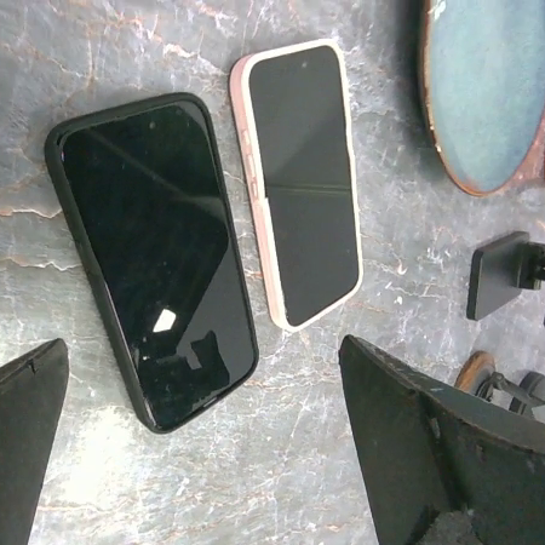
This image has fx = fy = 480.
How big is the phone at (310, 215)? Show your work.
Actual span ≈ 14.9 cm
Edge pixels: (281, 49), (328, 311)
Span in pixels = √((328 - 281)² + (311 - 49)²) = 266 px
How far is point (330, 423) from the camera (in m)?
0.343
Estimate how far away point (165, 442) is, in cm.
24.9
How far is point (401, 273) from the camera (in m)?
0.362
